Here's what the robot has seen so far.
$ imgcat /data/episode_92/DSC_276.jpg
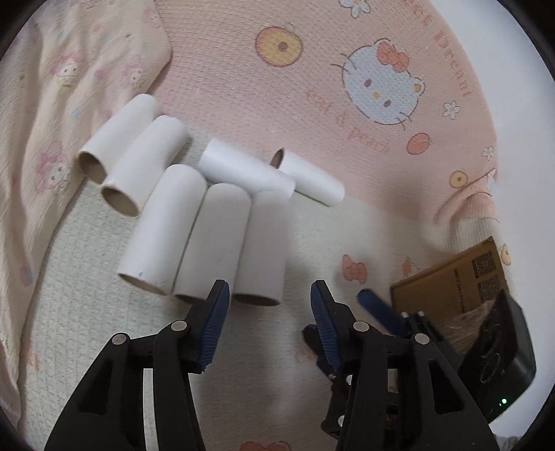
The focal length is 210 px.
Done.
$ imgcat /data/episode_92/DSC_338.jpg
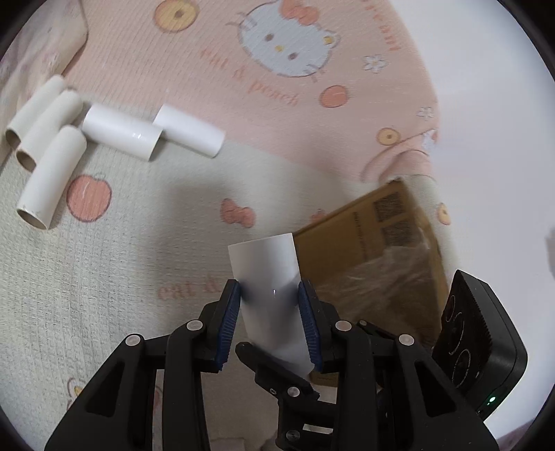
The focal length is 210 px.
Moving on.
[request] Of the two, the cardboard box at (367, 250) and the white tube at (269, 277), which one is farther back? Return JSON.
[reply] {"answer": "cardboard box"}
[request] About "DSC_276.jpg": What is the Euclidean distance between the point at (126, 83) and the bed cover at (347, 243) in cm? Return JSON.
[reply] {"answer_cm": 33.3}
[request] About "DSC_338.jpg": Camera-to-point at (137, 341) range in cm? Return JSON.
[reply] {"answer_cm": 6.3}
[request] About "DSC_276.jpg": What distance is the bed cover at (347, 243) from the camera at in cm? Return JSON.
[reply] {"answer_cm": 28.0}
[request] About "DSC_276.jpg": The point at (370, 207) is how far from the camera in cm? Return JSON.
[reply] {"answer_cm": 36.1}
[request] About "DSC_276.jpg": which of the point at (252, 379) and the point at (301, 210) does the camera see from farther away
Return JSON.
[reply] {"answer": "point at (301, 210)"}
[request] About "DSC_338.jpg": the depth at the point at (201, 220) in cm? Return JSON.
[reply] {"answer_cm": 23.5}
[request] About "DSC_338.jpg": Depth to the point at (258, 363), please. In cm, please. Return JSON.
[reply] {"answer_cm": 11.2}
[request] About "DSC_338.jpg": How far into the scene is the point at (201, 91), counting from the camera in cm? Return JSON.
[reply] {"answer_cm": 26.6}
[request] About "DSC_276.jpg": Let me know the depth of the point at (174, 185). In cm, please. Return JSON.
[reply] {"answer_cm": 14.1}
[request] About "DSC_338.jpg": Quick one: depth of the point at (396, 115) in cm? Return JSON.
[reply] {"answer_cm": 41.2}
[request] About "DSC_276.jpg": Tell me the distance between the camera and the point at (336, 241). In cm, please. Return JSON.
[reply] {"answer_cm": 27.0}
